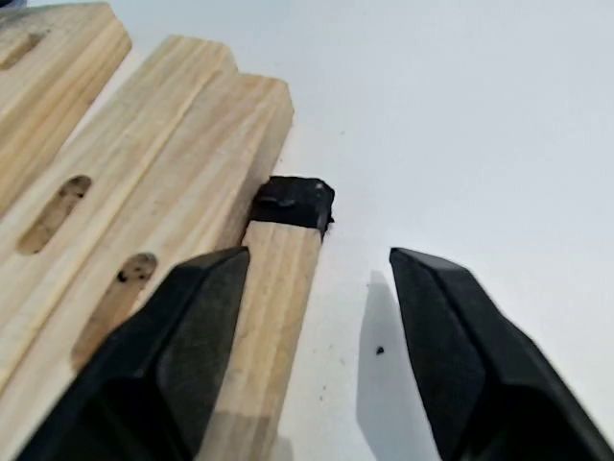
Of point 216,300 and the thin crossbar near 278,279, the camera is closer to point 216,300.
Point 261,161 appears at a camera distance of 12.2 cm.
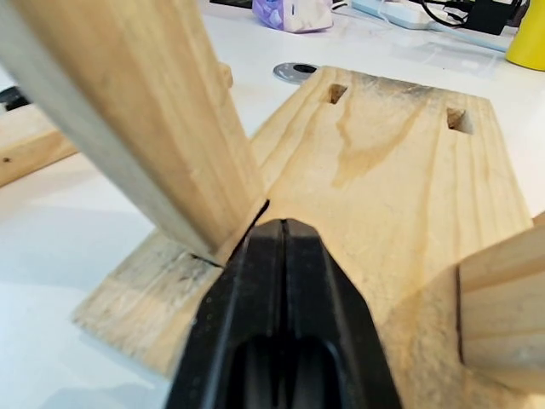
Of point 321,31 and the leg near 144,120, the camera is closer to the leg near 144,120.
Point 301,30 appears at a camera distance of 41.7 cm.
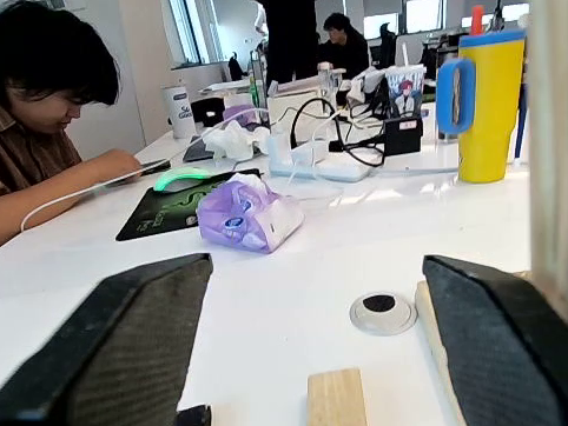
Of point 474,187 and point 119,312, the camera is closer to point 119,312.
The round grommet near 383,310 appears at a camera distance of 30.6 cm.
